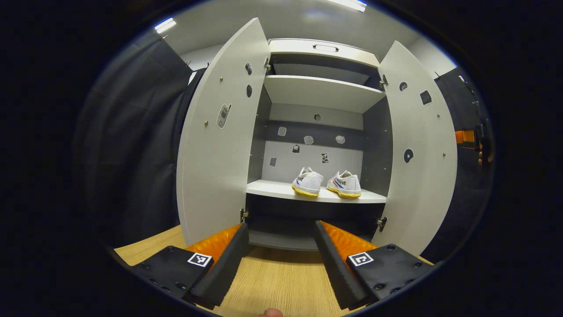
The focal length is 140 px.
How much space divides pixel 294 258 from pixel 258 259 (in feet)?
0.556

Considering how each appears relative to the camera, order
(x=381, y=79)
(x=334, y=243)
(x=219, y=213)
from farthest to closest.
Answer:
(x=381, y=79)
(x=219, y=213)
(x=334, y=243)

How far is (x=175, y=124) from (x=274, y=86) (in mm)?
818

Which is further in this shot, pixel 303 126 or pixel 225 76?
pixel 303 126

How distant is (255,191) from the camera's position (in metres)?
0.415

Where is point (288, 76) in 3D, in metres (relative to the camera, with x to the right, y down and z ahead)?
(0.029, -0.364, 0.445)

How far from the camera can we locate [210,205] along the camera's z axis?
22.0 cm

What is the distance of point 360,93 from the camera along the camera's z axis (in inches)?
17.30

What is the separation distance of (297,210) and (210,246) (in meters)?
0.624

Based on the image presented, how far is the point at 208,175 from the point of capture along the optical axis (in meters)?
0.211

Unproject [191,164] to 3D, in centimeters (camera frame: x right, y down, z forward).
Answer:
(-12.1, 0.4, 16.4)

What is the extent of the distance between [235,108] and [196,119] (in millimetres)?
124

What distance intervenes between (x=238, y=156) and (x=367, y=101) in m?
0.580

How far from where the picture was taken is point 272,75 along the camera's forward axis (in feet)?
1.491

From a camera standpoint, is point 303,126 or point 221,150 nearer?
point 221,150

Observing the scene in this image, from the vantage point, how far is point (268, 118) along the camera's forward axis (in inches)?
26.80

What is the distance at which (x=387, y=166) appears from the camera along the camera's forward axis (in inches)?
15.85

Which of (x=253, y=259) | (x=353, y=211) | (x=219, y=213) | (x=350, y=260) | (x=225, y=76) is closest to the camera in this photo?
(x=350, y=260)

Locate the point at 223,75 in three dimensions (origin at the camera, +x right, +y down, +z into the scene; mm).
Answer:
(-100, -170, 188)

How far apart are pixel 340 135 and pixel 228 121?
0.573 meters

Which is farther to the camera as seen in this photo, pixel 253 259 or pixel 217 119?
pixel 253 259

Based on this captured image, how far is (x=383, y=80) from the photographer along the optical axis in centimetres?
32.8

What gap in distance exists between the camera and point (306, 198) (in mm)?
392
